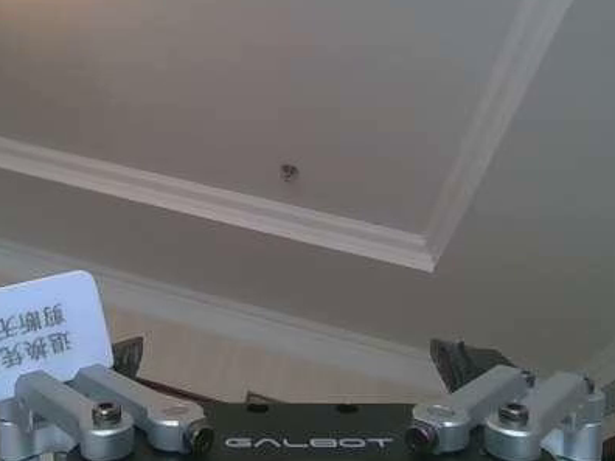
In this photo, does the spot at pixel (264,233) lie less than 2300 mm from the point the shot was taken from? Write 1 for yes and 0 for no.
0
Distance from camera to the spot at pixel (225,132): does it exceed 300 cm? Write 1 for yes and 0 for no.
0
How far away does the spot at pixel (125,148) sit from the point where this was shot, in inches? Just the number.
112.5
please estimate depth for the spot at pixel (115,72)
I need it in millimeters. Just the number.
2414
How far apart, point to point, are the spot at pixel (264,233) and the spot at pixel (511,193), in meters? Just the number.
1.180
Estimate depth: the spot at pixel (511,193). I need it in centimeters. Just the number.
233.1
